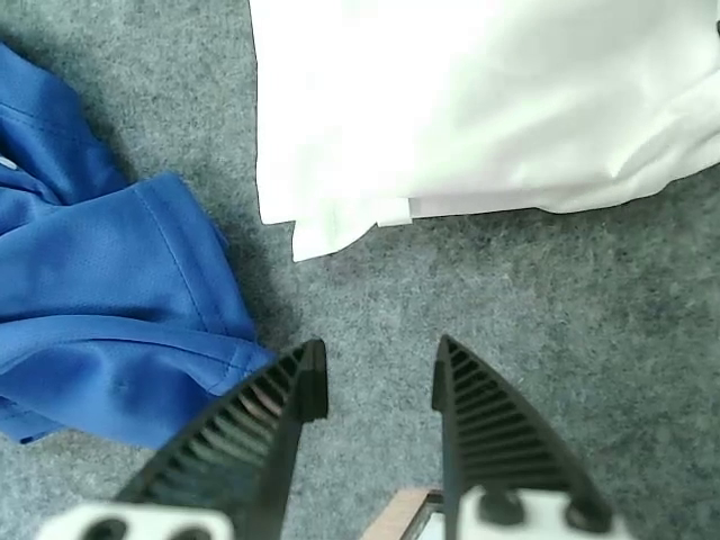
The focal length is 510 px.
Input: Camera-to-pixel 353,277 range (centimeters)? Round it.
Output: I'd say 22 cm.
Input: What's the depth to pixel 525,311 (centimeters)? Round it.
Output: Maybe 21 cm.
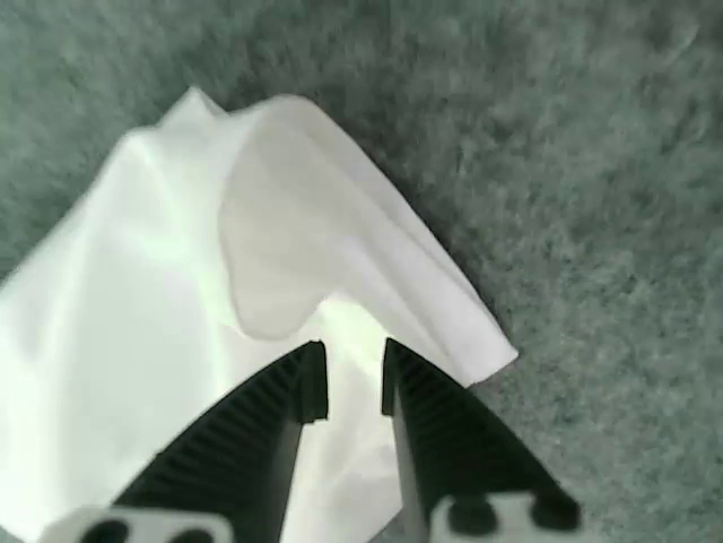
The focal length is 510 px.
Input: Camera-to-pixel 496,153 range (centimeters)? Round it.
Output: I'd say 17 cm.
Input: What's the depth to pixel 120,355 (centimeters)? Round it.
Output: Maybe 19 cm.
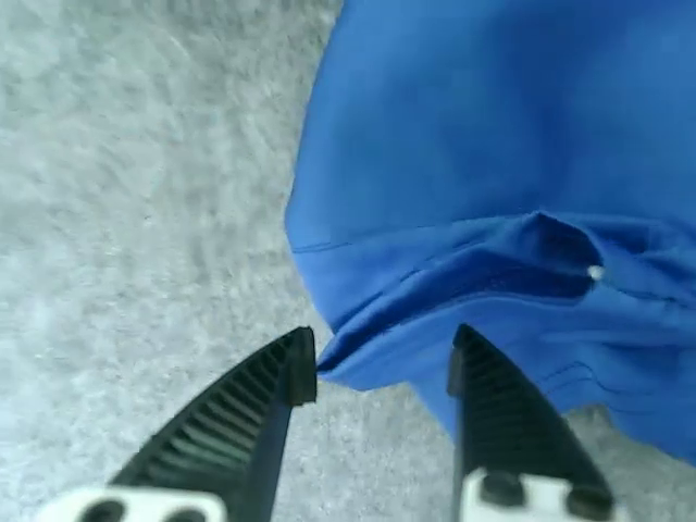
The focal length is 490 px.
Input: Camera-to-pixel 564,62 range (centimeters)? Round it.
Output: I'd say 15 cm.
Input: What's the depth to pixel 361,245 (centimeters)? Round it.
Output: Maybe 16 cm.
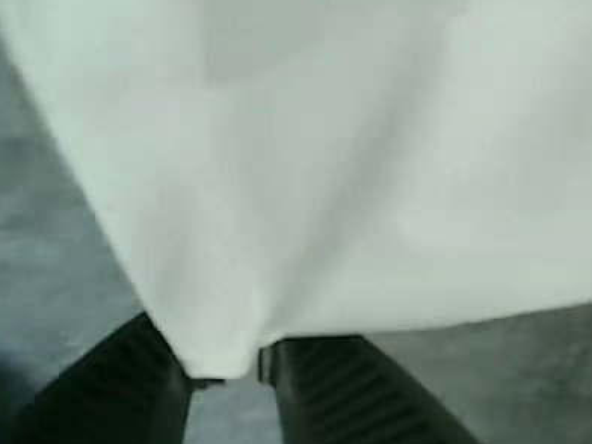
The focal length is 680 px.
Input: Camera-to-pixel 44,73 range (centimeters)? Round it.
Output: I'd say 9 cm.
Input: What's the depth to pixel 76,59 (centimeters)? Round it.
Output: Maybe 9 cm.
